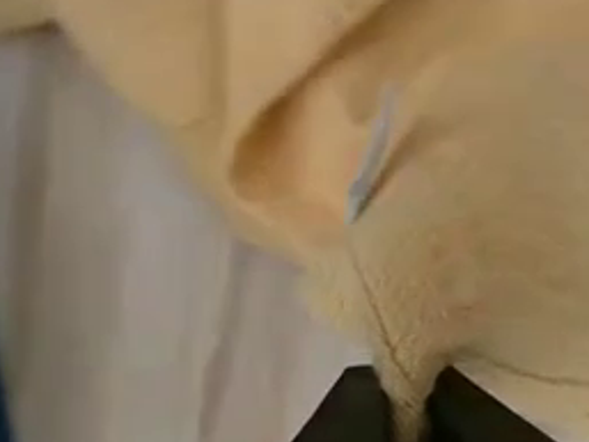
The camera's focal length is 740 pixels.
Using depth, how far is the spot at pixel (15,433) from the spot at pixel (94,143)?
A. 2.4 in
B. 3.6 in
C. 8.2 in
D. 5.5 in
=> D.
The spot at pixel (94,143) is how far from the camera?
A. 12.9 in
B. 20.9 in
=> A.
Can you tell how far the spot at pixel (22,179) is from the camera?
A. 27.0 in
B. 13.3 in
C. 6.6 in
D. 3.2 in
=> B.
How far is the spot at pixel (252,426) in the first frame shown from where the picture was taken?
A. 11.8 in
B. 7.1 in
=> A.
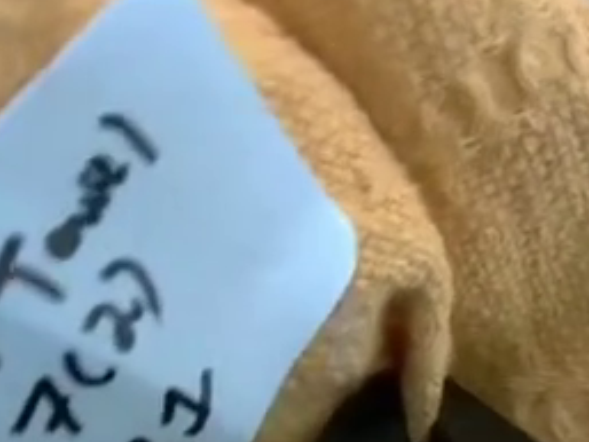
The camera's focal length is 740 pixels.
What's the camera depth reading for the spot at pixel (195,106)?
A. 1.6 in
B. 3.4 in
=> B.
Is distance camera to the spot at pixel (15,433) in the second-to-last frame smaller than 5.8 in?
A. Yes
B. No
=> B.
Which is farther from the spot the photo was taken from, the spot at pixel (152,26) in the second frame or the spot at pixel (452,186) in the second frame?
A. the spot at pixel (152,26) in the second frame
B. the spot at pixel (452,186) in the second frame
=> B.
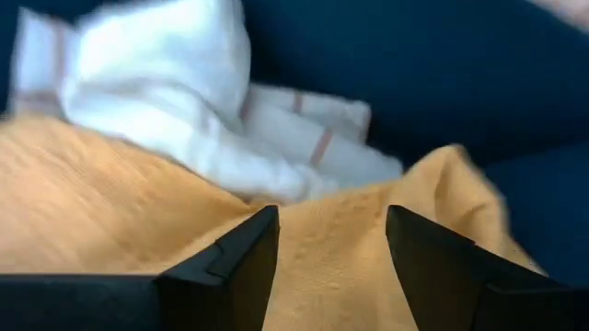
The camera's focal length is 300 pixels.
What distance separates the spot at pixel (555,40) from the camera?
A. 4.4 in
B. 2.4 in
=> A.
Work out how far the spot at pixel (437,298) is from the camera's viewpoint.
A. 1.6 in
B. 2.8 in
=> B.
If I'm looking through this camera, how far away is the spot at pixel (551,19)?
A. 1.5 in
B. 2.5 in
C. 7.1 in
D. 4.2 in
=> D.
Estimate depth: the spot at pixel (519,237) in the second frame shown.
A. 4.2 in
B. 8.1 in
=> A.
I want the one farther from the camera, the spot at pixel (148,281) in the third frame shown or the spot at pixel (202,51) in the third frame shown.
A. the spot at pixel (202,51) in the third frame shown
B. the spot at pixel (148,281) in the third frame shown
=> A.
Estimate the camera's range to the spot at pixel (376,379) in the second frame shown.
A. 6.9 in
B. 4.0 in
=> B.
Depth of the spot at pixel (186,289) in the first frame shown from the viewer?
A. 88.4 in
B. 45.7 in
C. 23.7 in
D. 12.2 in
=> D.
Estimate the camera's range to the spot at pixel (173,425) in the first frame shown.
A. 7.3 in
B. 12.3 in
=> B.
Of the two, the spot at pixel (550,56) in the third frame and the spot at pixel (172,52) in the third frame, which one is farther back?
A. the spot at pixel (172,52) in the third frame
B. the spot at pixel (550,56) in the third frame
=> A.
